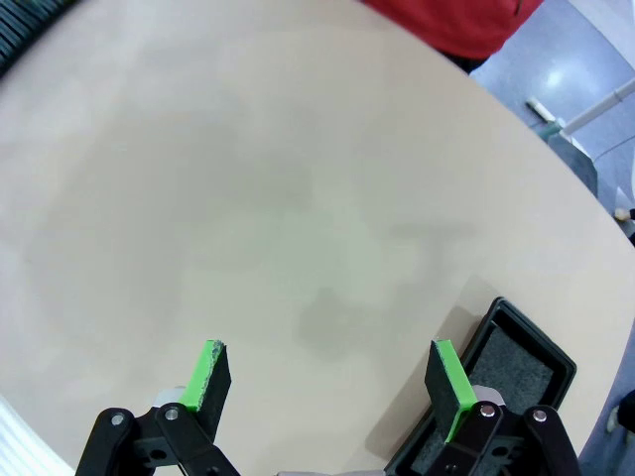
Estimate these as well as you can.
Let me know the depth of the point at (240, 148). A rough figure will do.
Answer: 31cm.
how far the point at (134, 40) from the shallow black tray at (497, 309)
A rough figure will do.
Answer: 47cm.
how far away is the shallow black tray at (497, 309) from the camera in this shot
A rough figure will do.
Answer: 28cm.
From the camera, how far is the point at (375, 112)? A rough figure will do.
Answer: 34cm.
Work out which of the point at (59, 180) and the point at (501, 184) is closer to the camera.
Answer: The point at (59, 180).
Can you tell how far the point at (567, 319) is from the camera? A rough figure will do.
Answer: 32cm.
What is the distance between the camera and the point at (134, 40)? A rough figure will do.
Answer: 32cm.
